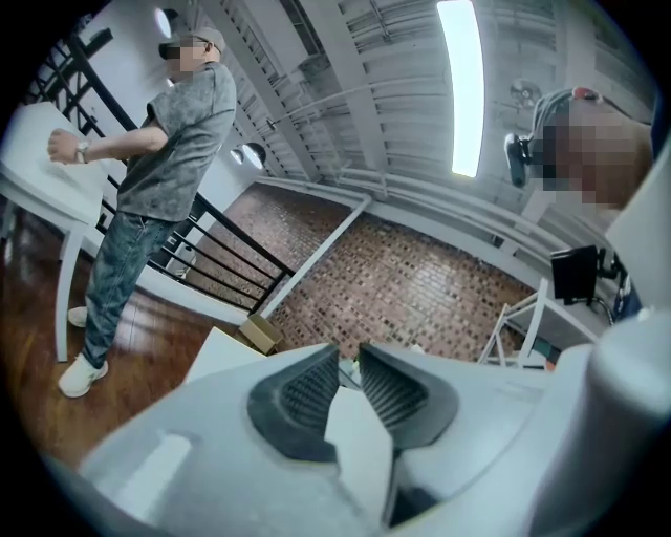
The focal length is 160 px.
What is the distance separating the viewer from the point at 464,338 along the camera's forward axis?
1073 millimetres

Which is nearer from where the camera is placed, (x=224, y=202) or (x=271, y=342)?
(x=271, y=342)

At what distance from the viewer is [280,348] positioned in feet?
5.259

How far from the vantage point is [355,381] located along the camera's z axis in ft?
2.528

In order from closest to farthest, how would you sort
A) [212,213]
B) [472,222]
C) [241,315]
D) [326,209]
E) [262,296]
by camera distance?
[212,213] → [472,222] → [241,315] → [262,296] → [326,209]

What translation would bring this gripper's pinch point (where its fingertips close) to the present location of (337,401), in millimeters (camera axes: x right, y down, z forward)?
(-15, 443, 371)

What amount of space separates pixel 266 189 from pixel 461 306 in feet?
15.357

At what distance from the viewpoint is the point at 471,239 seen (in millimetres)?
1425

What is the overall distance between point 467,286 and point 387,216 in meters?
1.247

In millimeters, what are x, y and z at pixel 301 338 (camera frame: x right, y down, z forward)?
(-404, 769, 1591)

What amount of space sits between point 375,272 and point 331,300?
567mm

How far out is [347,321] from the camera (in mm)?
1521

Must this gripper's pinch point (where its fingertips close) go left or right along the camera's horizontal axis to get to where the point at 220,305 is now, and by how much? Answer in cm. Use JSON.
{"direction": "left", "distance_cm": 123.3}

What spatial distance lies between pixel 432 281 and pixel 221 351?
162.8 centimetres

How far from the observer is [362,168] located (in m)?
2.157

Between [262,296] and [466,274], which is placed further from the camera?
[262,296]

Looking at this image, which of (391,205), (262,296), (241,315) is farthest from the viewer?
(391,205)

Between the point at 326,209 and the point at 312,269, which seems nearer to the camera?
the point at 312,269

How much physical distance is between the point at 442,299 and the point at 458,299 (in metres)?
0.149

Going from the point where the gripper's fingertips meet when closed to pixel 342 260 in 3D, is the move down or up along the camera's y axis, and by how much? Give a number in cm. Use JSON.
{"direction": "up", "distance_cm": 12.7}

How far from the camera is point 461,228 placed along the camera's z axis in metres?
1.552

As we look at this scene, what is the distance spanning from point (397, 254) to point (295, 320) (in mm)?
1376

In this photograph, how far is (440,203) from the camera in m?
1.399

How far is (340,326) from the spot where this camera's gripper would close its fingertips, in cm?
151.4

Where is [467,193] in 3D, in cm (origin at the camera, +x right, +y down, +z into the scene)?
(144.5, -82.9, 140.8)

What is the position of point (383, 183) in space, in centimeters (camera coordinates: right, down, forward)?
(52.1, -99.0, 170.9)

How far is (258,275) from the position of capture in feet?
7.441
